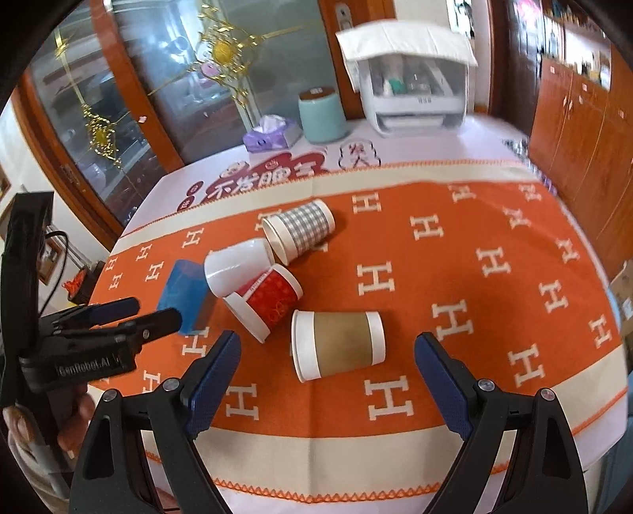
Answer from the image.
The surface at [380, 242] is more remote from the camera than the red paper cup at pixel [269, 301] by 83 mm.
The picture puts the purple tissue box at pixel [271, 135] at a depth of 567 mm.
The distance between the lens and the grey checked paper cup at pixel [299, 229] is 318 mm.
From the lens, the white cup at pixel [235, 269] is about 312 mm away.
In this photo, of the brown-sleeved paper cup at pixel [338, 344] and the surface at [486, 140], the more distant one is the surface at [486, 140].
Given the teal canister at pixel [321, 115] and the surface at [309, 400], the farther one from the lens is the teal canister at pixel [321, 115].
